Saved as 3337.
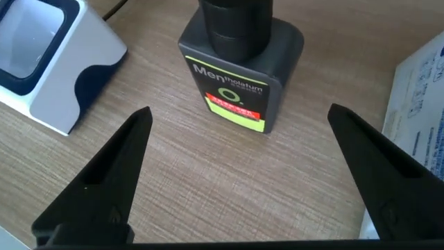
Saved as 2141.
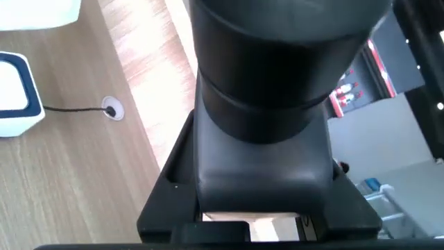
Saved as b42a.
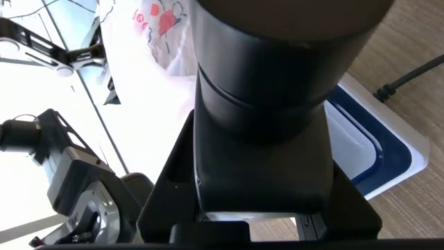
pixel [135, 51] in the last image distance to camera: 27.6cm.
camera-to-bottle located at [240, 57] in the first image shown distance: 10.8cm.
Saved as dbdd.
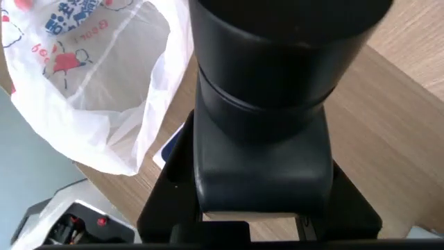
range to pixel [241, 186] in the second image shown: 6.5cm.
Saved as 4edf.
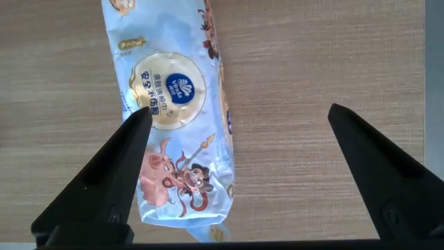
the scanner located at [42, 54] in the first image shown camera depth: 18.1cm.
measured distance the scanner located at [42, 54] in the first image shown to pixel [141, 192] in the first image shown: 14.1cm.
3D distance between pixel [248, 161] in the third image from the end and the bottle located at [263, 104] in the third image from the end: 2.3cm.
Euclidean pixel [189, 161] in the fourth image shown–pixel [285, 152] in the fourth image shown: 3.8cm.
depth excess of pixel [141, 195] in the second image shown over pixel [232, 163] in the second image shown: 42.0cm.
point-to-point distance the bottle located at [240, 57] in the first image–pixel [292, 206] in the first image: 13.0cm.
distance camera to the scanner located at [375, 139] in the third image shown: 12.4cm.
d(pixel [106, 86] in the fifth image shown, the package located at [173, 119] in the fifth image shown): 16.6cm.
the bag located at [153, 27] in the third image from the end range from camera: 35.3cm.
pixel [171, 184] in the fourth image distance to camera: 8.1cm.
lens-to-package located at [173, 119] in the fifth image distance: 15.1cm.
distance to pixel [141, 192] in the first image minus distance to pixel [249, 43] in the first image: 9.3cm.
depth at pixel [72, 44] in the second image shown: 45.9cm.
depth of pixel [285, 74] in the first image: 11.3cm.
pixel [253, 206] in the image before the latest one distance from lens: 6.9cm.
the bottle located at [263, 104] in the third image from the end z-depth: 5.3cm.
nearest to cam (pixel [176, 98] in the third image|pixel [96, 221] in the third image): Pixel [176, 98] in the third image.
